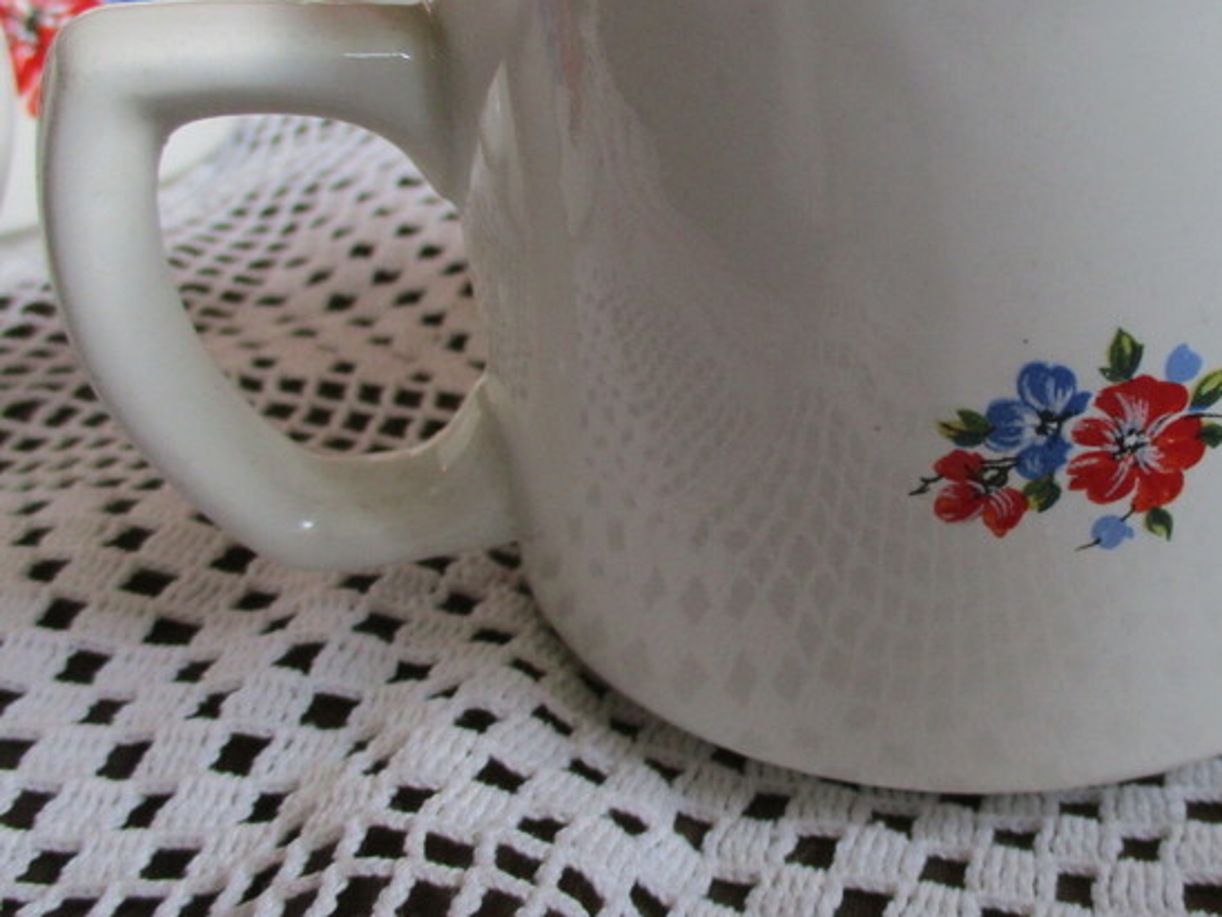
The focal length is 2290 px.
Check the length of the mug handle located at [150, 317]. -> 5.0 cm
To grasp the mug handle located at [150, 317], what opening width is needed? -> 3.5 cm
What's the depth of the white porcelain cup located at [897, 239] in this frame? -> 17.0 cm
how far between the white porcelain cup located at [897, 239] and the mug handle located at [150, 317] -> 6.8 cm
